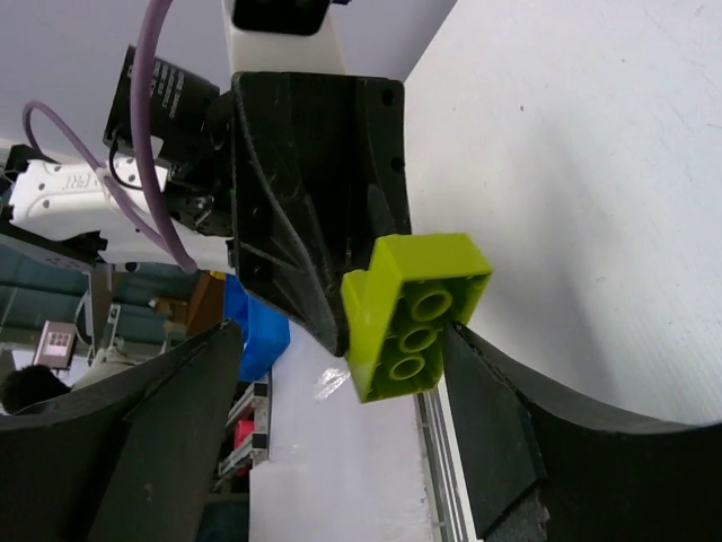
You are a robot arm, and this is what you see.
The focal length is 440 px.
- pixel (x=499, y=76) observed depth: 18.4 in
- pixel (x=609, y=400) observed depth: 11.7 in
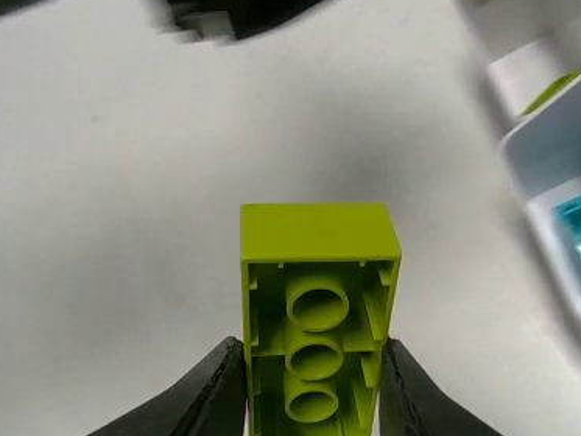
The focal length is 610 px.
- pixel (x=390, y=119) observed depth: 15.7 in
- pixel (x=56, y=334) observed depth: 18.6 in
